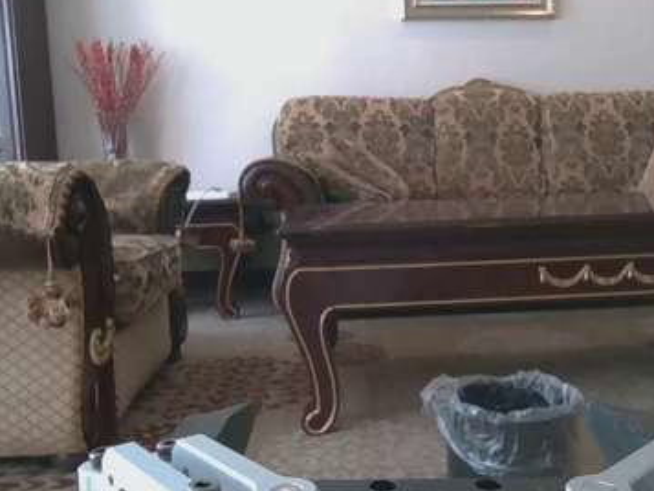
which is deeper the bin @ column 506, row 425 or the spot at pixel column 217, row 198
spot at pixel column 217, row 198
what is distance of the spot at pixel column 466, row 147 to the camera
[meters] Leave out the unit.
3.49
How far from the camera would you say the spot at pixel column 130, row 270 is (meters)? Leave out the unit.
1.81
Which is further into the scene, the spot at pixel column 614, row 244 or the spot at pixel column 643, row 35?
spot at pixel column 643, row 35
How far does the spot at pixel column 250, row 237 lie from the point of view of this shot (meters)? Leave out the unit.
3.09
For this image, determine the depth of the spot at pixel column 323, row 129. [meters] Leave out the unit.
3.50
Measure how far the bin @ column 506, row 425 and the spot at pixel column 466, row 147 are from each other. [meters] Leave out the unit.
2.56
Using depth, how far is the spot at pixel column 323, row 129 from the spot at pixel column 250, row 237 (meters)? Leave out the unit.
0.73
